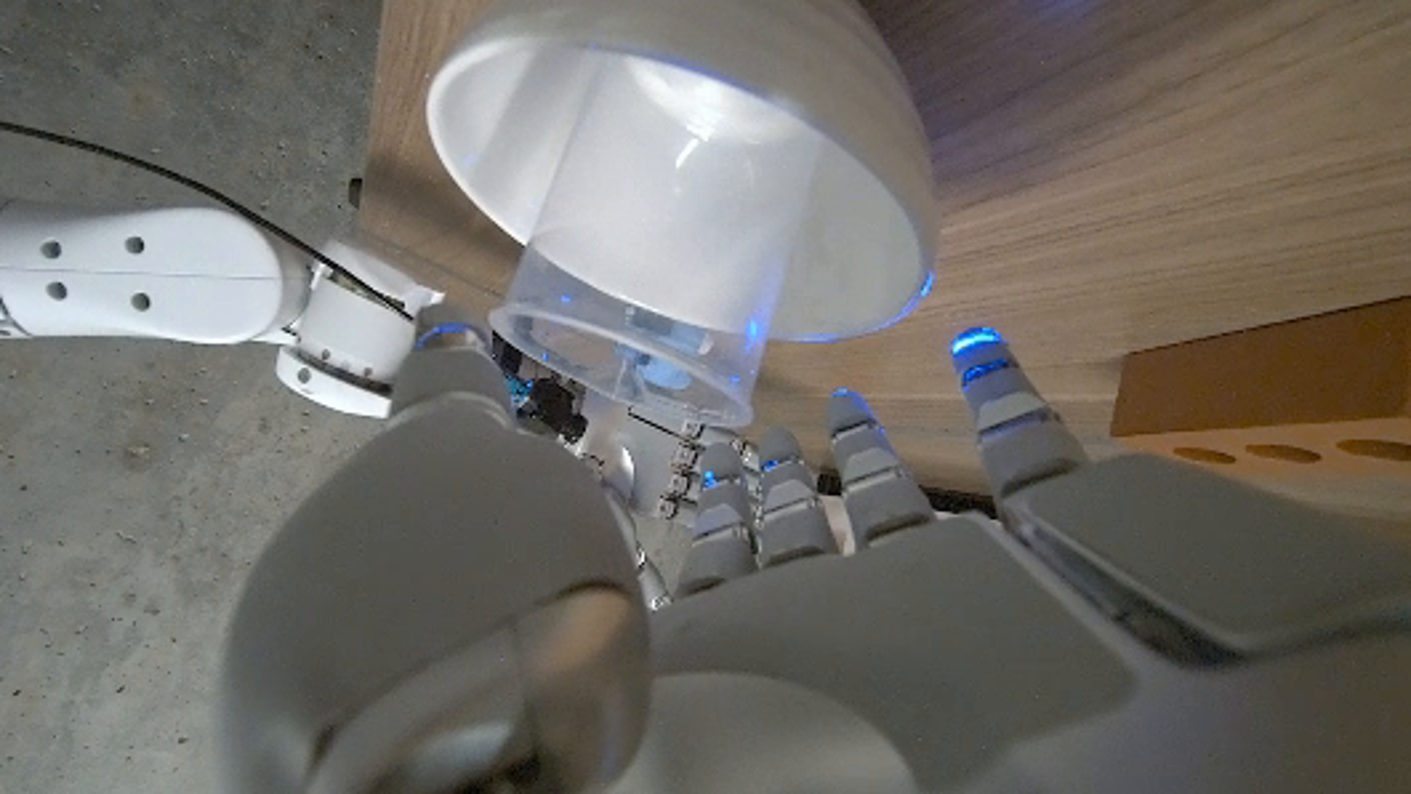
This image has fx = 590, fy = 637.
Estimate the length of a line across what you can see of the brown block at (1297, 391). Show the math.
Real size ~ 5.7 cm
Edges: (1297, 321), (1297, 472)
Apparent size = 472 - 321 = 151 px
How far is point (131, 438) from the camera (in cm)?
63.4
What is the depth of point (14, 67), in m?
0.582
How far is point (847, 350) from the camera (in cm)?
39.4
